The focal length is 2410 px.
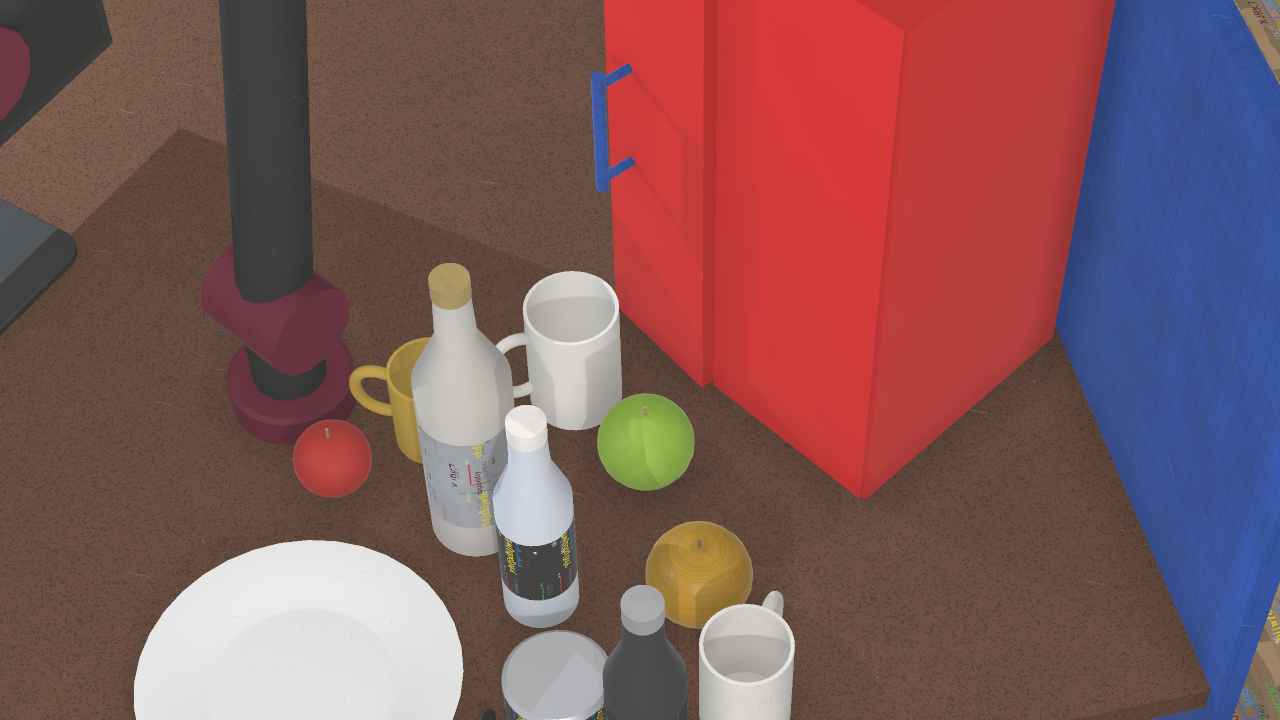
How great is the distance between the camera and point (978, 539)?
1943 millimetres

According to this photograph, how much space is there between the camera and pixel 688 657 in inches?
73.98

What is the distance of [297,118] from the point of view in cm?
178.4

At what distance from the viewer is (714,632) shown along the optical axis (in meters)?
1.80

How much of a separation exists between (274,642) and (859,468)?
48.4 centimetres

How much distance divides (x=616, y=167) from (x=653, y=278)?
0.13 m

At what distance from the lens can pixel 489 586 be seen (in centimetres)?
192.3

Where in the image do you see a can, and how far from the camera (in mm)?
[554, 678], 1829 mm

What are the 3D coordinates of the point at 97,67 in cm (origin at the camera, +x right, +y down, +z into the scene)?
(-51.6, -27.8, 229.4)

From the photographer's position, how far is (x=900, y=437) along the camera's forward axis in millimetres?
1947

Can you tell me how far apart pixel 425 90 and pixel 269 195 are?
470mm

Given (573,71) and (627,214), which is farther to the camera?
(573,71)

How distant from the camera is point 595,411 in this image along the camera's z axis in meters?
2.00

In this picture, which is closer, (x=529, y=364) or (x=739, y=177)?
(x=739, y=177)

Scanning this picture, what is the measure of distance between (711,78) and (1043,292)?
0.40m

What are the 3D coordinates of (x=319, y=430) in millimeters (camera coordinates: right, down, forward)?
(-259, 57, 1950)

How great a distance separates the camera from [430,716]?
1832 millimetres

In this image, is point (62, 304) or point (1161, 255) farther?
point (62, 304)
